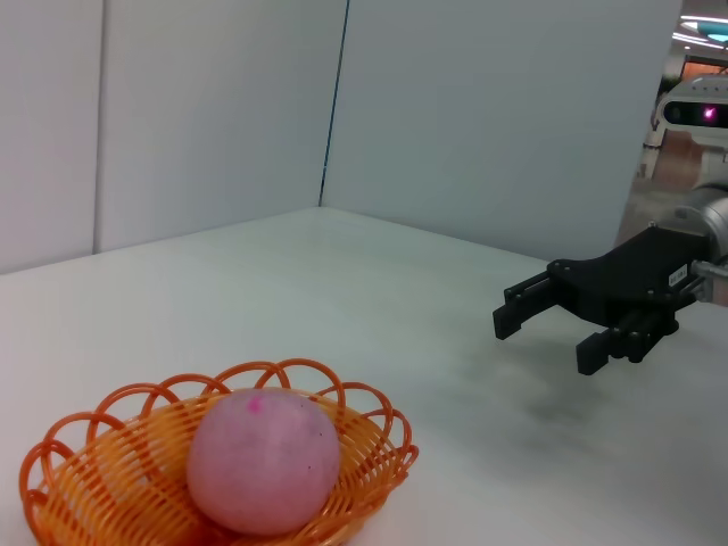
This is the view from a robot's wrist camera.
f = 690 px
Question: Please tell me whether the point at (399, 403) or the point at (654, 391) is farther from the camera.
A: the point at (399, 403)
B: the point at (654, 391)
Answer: B

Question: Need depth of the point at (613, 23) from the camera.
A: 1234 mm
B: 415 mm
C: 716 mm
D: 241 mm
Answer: C

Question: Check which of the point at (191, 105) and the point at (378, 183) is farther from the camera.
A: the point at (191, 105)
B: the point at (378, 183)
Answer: B

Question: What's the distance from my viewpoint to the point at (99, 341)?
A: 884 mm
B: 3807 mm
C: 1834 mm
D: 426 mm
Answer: D

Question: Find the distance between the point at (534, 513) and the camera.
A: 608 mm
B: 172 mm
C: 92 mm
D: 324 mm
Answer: D

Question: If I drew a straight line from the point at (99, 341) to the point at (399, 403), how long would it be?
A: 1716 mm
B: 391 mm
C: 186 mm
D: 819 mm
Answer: C

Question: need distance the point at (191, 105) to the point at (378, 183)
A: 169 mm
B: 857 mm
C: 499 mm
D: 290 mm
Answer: D

